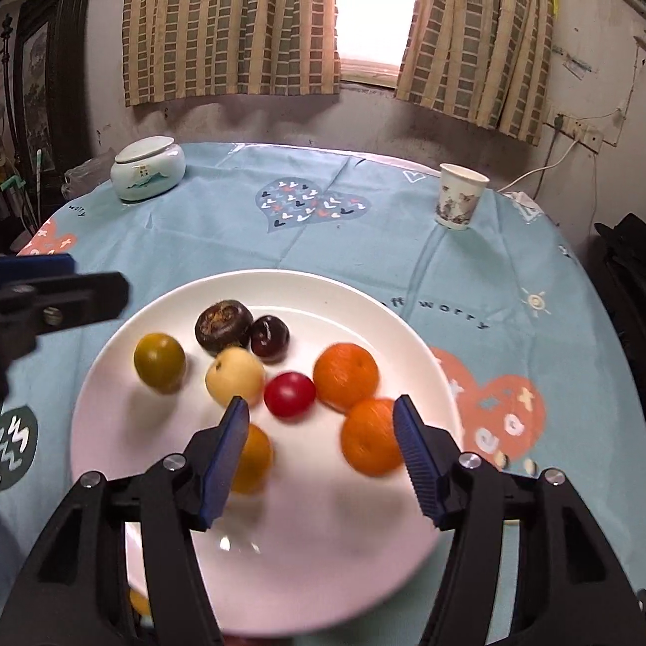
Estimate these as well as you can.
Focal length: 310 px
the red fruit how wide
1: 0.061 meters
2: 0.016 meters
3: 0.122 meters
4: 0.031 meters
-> 4: 0.031 meters
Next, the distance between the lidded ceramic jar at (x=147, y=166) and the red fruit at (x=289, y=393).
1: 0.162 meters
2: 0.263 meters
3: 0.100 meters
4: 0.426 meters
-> 4: 0.426 meters
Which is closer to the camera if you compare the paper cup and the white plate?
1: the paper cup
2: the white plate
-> 2: the white plate
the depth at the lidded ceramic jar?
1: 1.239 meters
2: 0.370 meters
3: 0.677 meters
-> 2: 0.370 meters
